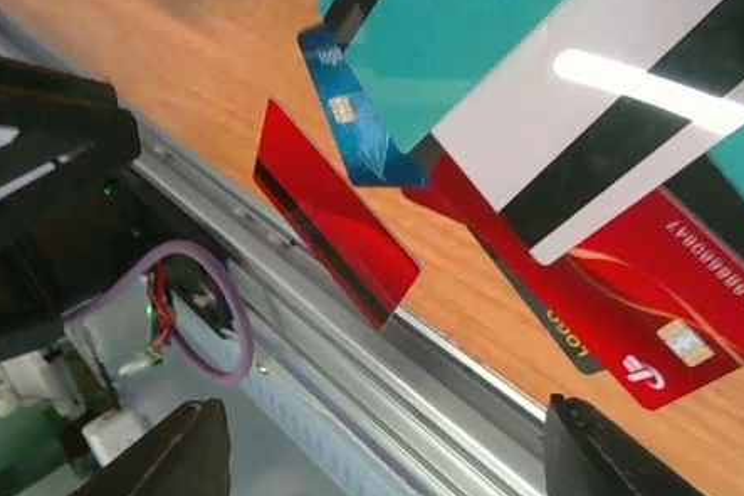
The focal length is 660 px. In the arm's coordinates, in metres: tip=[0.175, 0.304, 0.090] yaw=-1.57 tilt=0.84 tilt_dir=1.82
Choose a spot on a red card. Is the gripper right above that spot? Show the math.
Red card: pixel (639, 323)
Where the gripper would land: (660, 213)
Gap right in the picture ~ 0.002 m
Gap up in the picture ~ -0.032 m
Picture right, in the arm's axes = (cos(yaw), sin(yaw)) = (cos(-1.57), sin(-1.57)) = (0.001, -1.000)
Picture up, in the arm's axes = (-sin(yaw), cos(yaw)) = (1.000, 0.001)
Move = gap right * picture right + gap up * picture up = 0.002 * (0.001, -1.000) + (-0.032) * (1.000, 0.001) = (-0.032, -0.002) m
Goal = tip + move = (0.175, 0.304) + (-0.032, -0.002) = (0.143, 0.302) m
Length of the move = sqrt((-0.032)**2 + (-0.002)**2) = 0.032 m
Lined up (within 0.02 m)? 0.032 >= 0.02, so no
